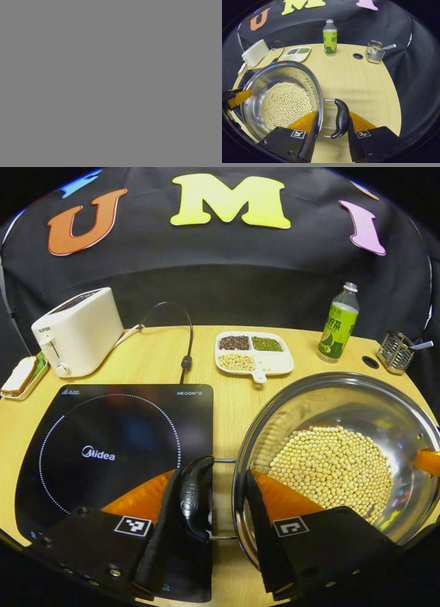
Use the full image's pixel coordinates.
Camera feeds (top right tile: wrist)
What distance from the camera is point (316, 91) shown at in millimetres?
138

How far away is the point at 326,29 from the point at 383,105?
410 mm

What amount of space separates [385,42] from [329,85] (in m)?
0.662

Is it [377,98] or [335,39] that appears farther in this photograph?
[335,39]

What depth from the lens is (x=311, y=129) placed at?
0.076m

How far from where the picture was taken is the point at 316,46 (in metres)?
0.461

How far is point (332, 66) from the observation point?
34.0 centimetres

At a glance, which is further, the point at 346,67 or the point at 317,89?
the point at 346,67

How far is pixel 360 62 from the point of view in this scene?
358mm

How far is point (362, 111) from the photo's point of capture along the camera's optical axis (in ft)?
0.710

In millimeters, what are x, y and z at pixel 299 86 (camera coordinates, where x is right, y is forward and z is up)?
(-92, 214, -17)

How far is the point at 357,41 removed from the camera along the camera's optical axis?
0.533 m

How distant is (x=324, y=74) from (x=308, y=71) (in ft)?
0.519

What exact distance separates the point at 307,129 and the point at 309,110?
0.102 metres

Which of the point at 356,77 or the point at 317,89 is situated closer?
the point at 317,89

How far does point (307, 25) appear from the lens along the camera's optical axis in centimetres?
41.4

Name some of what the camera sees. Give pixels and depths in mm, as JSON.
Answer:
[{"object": "bottle", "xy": [329, 37], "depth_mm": 291}, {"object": "table", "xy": [364, 85], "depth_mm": 275}]

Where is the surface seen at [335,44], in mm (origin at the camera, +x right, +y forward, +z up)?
(25, 337, 205)
